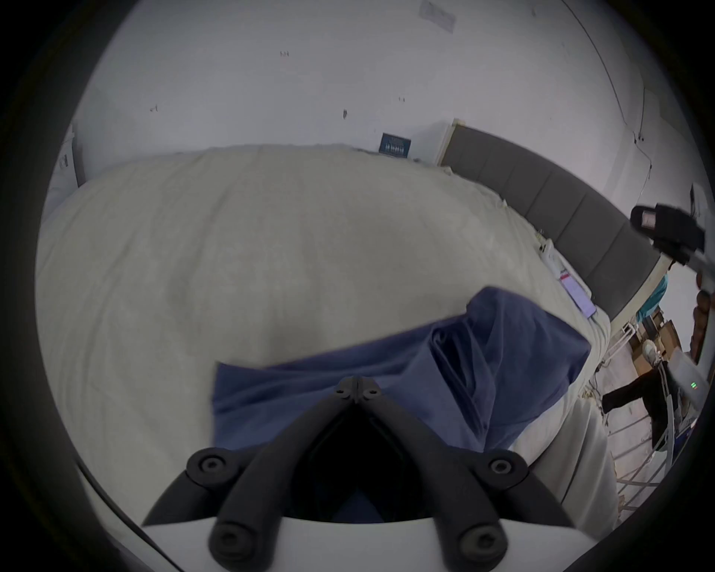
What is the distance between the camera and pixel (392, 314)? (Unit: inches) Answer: The camera is 8.8 in from pixel (392, 314).
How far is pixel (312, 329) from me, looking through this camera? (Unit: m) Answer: That's 0.189 m.
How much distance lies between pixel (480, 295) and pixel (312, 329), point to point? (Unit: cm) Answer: roughly 17.7 cm
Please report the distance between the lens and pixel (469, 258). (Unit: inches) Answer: Estimated at 13.7 in.
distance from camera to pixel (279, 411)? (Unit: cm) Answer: Around 12.4 cm.
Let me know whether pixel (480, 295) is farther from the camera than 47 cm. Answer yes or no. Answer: No.
